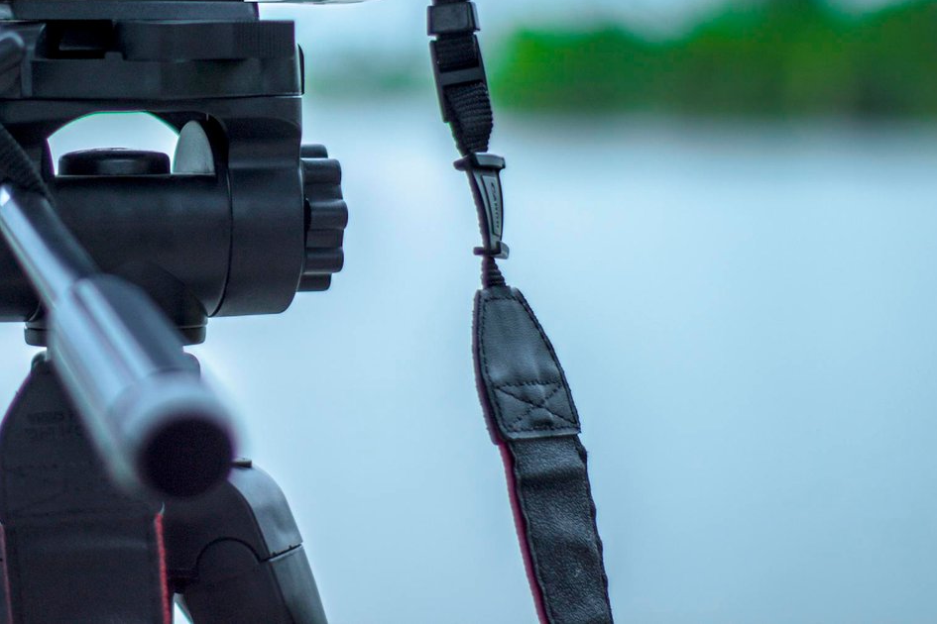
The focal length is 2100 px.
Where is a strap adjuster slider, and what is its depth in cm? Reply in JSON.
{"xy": [487, 201], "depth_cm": 58.8}
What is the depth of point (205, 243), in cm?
55.8
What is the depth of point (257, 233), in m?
0.560
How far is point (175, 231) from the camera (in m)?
0.555
